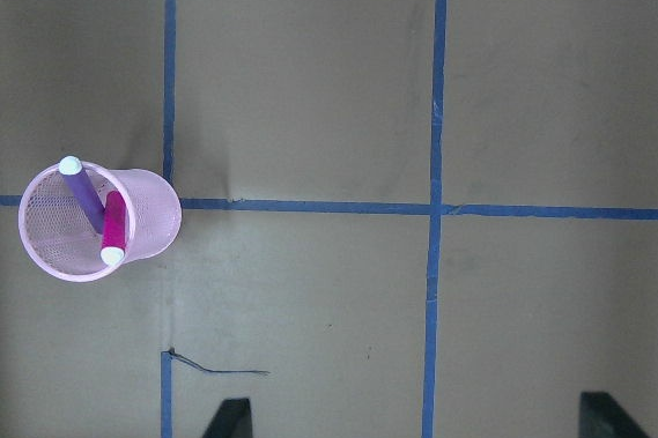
Operator: In image space from the wrist cam, does the gripper go up or down toward the cup?
1) down
2) up
Robot: 2
Operator: Sideways, where's the purple pen compared to the fingertips?
1) 9.0 in left
2) 9.0 in right
Robot: 1
Operator: How far do the fingertips need to slide left or right to match up with the cup?
1) 7.5 in right
2) 7.5 in left
Robot: 2
